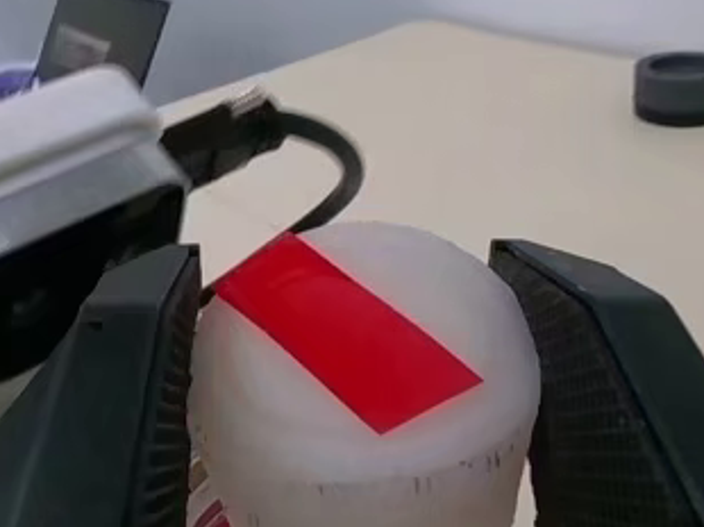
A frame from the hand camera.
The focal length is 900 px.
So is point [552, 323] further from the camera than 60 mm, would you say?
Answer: yes
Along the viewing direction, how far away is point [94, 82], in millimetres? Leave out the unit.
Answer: 162
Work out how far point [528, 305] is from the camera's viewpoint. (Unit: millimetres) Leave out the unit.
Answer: 93
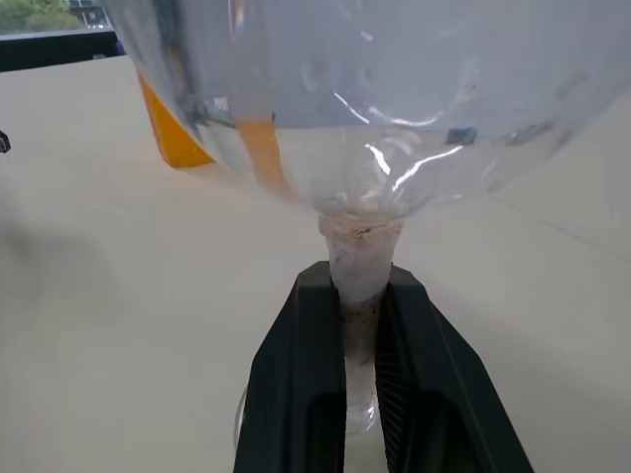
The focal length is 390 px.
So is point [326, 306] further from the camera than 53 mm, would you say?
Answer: yes
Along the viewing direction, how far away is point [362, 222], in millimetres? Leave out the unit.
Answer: 65
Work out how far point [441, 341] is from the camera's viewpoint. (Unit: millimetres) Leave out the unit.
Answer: 66
